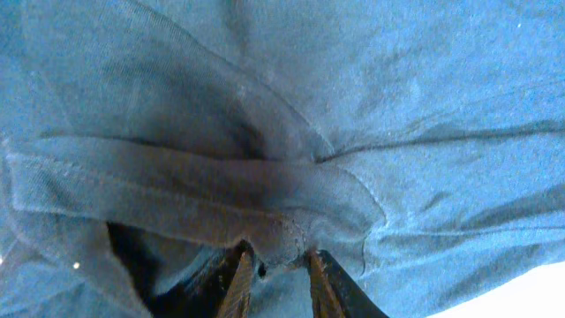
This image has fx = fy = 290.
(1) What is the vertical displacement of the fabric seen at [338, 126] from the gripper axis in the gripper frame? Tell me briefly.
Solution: Approximately 1.2 inches up.
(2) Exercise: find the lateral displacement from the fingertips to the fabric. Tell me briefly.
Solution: Looks like 0.9 inches to the right.
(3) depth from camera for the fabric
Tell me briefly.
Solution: Around 4.8 inches.
